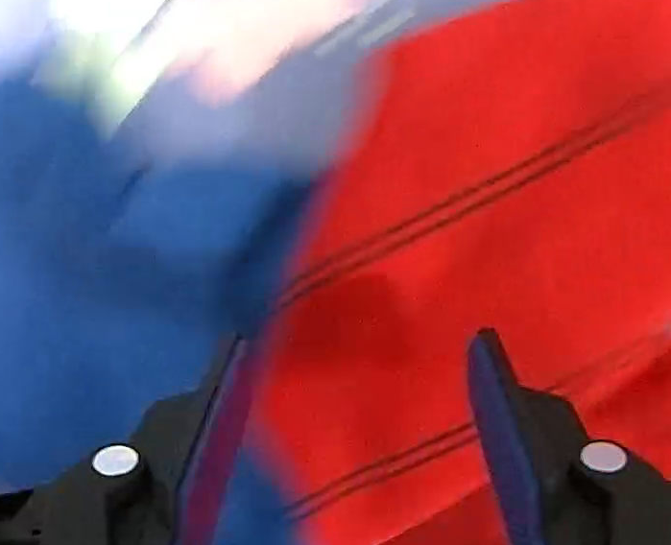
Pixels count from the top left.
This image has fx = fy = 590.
Estimate the distance between the camera and the spot at pixel (49, 228). -> roughly 24.3 centimeters
Which is farther from the spot the photo was taken from, the spot at pixel (666, 98) or the spot at pixel (600, 521)? -> the spot at pixel (666, 98)
Estimate the camera's range to the spot at pixel (419, 74). -> roughly 17.8 centimeters
The spot at pixel (179, 495) or the spot at pixel (184, 41): which one is nearer the camera? -> the spot at pixel (179, 495)
What's the camera's distance to the spot at pixel (447, 326)? -> roughly 17.7 centimeters
Let me check the distance from the spot at pixel (184, 41) to the spot at pixel (179, 495). -> roughly 21.9 centimeters
